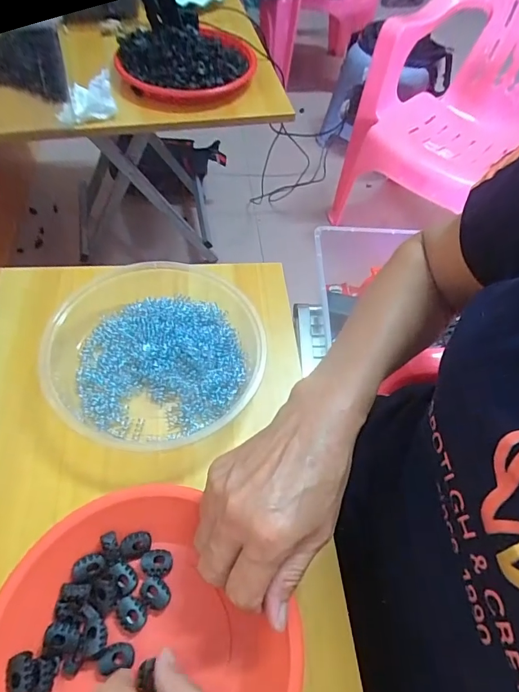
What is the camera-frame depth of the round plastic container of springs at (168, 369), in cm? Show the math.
Opposite edges: (39, 356), (266, 356)
True span parallel to the image plane ≈ 20.7 cm
Span in pixels = 266 - 39 = 227 px
Focal length ≈ 420 px
Distance = focal length · true span / span in pixels = 420 · 20.7 / 227 = 38.3 cm
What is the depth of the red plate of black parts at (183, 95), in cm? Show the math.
Opposite edges: (128, 86), (253, 49)
True span parallel to the image plane ≈ 23.9 cm
Span in pixels = √((253 - 128)² + (86 - 49)²) = 130 px
Distance = focal length · true span / span in pixels = 420 · 23.9 / 130 = 77.2 cm
